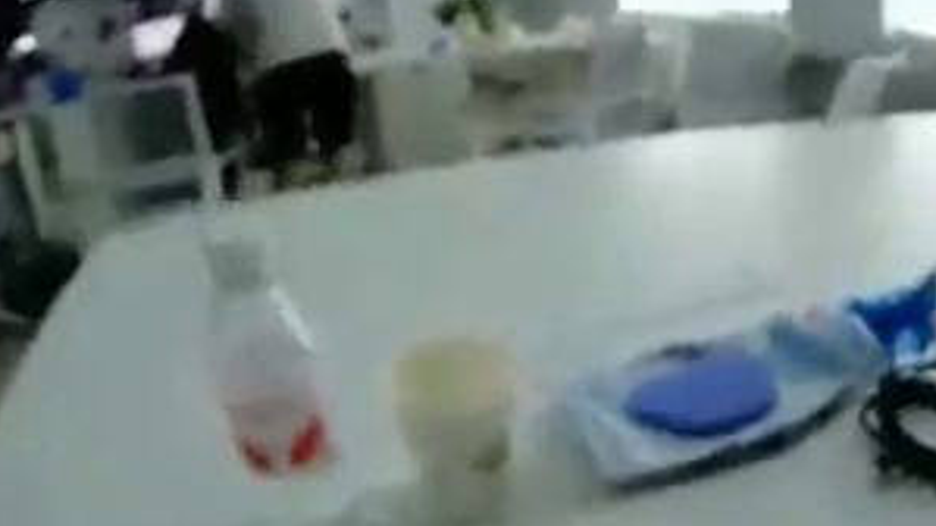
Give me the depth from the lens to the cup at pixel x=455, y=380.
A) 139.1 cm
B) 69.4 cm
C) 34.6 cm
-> C
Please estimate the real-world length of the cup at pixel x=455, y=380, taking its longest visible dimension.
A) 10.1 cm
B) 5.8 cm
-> A
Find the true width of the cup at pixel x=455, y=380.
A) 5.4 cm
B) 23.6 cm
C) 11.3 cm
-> A
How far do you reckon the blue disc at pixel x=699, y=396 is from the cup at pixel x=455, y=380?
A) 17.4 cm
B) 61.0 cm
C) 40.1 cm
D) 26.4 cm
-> A
